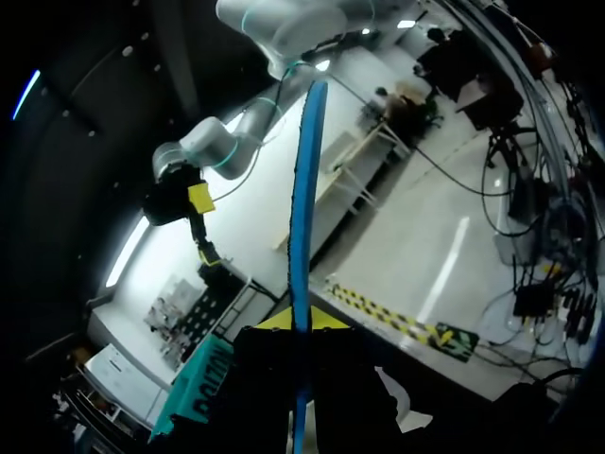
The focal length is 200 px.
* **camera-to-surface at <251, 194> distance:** 10 feet.
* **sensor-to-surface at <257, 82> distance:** 9 feet.
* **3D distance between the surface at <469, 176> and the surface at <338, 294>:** 6 feet.
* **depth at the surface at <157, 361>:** 7 feet.
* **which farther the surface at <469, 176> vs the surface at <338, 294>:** The surface at <338, 294>.
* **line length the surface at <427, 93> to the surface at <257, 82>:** 14 feet.
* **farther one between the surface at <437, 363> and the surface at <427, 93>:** The surface at <427, 93>.
